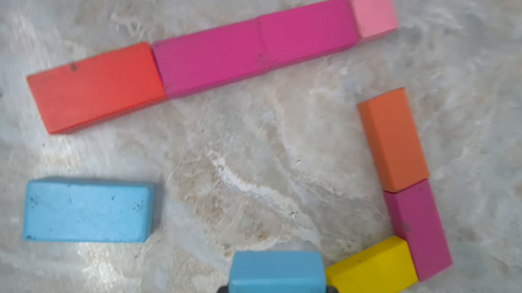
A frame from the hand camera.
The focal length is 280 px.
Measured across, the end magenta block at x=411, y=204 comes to 0.03 meters.
